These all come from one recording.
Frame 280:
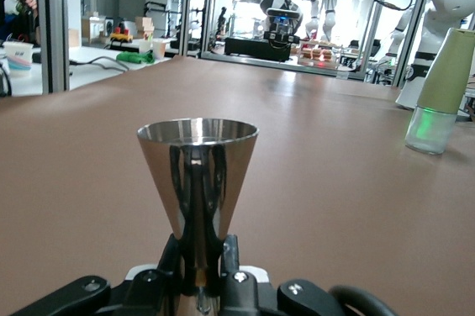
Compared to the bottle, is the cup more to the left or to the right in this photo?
Left.
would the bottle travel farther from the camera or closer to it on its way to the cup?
Closer.
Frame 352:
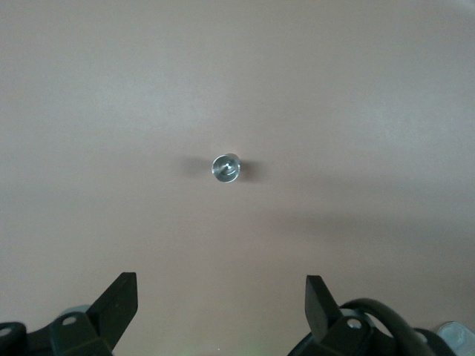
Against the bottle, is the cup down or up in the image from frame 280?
Down.
